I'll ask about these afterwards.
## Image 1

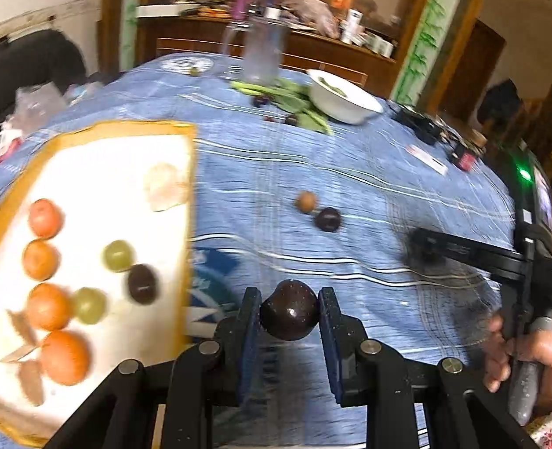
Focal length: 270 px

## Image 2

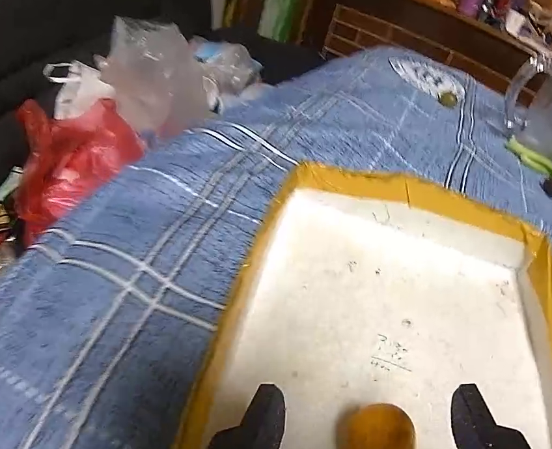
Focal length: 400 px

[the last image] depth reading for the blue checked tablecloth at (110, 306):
18.2cm
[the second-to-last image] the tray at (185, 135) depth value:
27.3cm
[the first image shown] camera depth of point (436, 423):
4.8cm
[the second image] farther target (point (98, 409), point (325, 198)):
Point (325, 198)
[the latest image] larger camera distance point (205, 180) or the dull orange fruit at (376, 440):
Point (205, 180)
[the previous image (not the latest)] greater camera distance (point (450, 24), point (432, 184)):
Point (450, 24)
